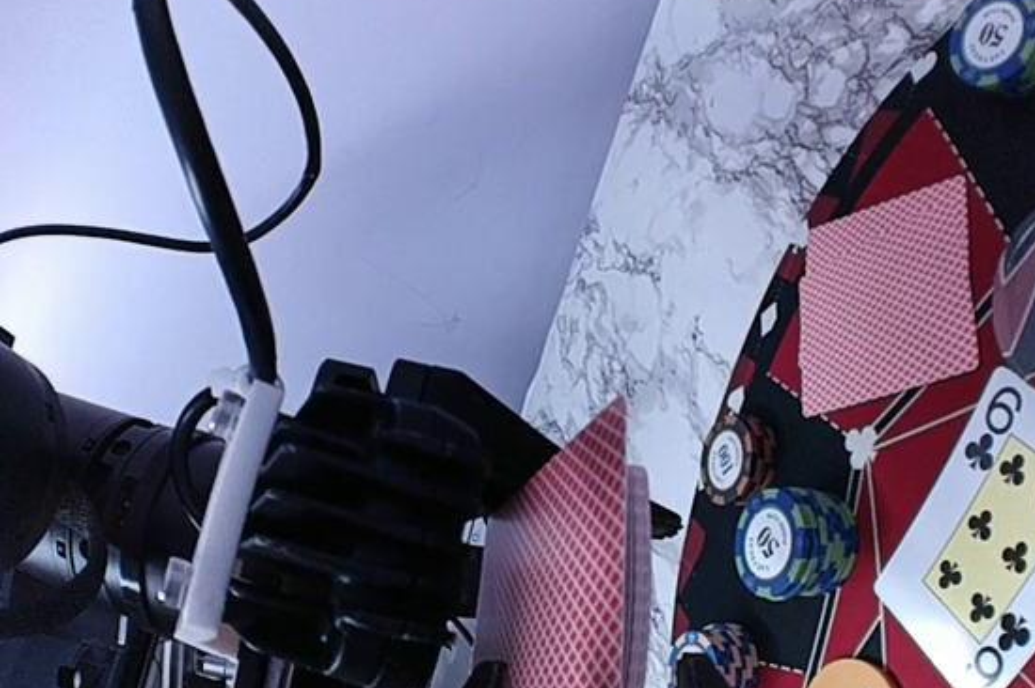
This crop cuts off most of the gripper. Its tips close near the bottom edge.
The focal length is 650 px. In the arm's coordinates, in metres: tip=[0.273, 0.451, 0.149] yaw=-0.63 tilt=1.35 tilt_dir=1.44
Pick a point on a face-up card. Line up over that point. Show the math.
Face-up card: pixel (1017, 523)
Going straight down, the gripper lands at: (1027, 646)
Offset right in the image ≈ 0.006 m
Offset up in the image ≈ 0.036 m
Image right, in the arm's axes = (cos(yaw), sin(yaw)) = (cos(-0.63), sin(-0.63)) = (0.808, -0.589)
Image up, in the arm's axes = (-sin(yaw), cos(yaw)) = (0.589, 0.808)
Move = offset right × image right + offset up × image up = 0.006 × (0.808, -0.589) + 0.036 × (0.589, 0.808) = (0.026, 0.026) m
Target = tip + move = (0.273, 0.451) + (0.026, 0.026) = (0.299, 0.477) m
Distance to move = √(0.026² + 0.026²) = 0.037 m
Lined up before moving (within 0.02 m)? 0.037 ≥ 0.02, so no
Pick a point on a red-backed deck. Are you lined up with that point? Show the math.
Red-backed deck: pixel (565, 608)
Going straight down, the gripper lands at: (1027, 646)
Offset right in the image ≈ -0.017 m
Offset up in the image ≈ 0.017 m
Image right, in the arm's axes = (cos(yaw), sin(yaw)) = (cos(-0.63), sin(-0.63)) = (0.808, -0.589)
Image up, in the arm's axes = (-sin(yaw), cos(yaw)) = (0.589, 0.808)
Move = offset right × image right + offset up × image up = -0.017 × (0.808, -0.589) + 0.017 × (0.589, 0.808) = (-0.004, 0.024) m
Target = tip + move = (0.273, 0.451) + (-0.004, 0.024) = (0.269, 0.475) m
Distance to move = √((-0.004)² + 0.024²) = 0.024 m
Lined up (within 0.02 m)? 0.024 ≥ 0.02, so no
